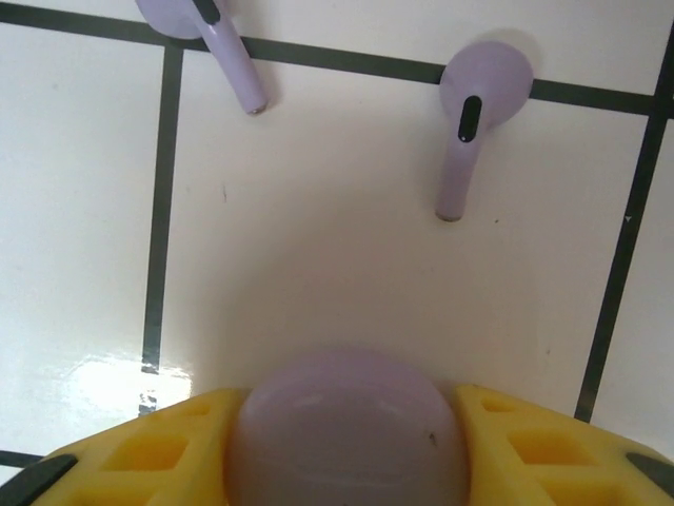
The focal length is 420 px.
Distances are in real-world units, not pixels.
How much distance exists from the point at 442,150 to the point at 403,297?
0.032 meters

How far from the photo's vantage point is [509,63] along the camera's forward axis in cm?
7.5

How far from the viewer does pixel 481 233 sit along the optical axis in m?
0.088

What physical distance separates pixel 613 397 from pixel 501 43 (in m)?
0.080

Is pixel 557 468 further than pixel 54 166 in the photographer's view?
No

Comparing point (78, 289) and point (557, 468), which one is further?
point (78, 289)

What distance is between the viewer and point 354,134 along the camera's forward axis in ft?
0.281

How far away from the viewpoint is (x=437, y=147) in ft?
0.281

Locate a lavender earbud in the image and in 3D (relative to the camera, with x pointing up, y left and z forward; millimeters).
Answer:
(470, 116), at (25, -23, 73)

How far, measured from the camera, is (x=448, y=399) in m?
0.091

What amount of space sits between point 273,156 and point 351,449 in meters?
0.060

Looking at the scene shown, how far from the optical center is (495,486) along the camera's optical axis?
0.213 ft

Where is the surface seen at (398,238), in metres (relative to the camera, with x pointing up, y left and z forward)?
(0.004, -0.013, 0.089)

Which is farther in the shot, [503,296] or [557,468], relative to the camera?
[503,296]

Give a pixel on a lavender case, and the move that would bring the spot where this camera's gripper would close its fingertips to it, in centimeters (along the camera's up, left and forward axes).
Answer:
(347, 422), offset (0.3, 0.0, -1.3)

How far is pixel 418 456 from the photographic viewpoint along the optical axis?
0.079m

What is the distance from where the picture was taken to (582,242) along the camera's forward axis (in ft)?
0.289

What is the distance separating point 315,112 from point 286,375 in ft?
0.179

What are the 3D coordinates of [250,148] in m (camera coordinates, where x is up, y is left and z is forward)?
(0.023, 0.018, 0.086)
